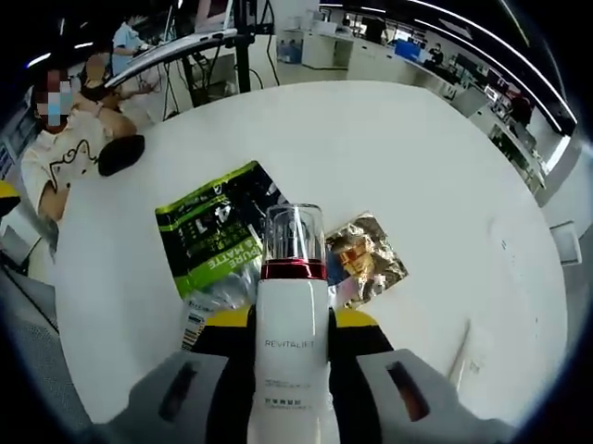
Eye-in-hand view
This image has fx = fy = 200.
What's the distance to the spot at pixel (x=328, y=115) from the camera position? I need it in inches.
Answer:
In this image, the depth of the spot at pixel (x=328, y=115) is roughly 10.7 inches.
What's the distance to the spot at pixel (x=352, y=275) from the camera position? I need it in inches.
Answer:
In this image, the depth of the spot at pixel (x=352, y=275) is roughly 5.3 inches.
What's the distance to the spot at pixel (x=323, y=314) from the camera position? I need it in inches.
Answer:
In this image, the depth of the spot at pixel (x=323, y=314) is roughly 3.5 inches.
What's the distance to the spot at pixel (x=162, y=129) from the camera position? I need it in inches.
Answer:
In this image, the depth of the spot at pixel (x=162, y=129) is roughly 9.7 inches.
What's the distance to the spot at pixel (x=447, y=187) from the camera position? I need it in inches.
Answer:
In this image, the depth of the spot at pixel (x=447, y=187) is roughly 8.2 inches.
